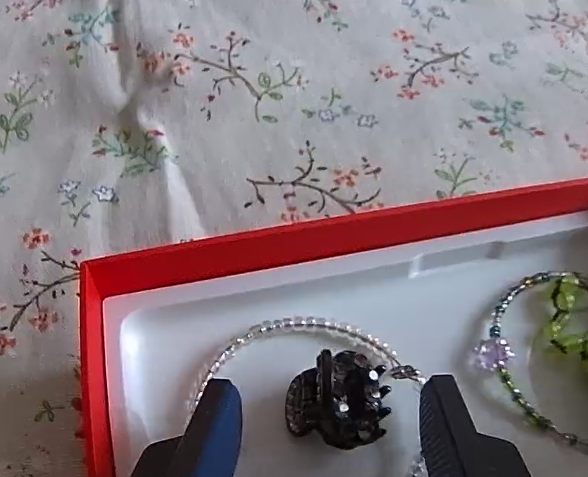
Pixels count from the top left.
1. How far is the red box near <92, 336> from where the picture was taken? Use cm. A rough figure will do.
14 cm, roughly.
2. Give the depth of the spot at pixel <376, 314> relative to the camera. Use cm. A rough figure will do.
Somewhere near 16 cm.
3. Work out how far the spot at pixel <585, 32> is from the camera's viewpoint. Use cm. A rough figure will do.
About 30 cm.
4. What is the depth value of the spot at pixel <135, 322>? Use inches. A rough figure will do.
6 in from the camera.
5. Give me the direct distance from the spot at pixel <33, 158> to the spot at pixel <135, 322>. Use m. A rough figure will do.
Close to 0.13 m.
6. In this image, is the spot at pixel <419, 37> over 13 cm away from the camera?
yes
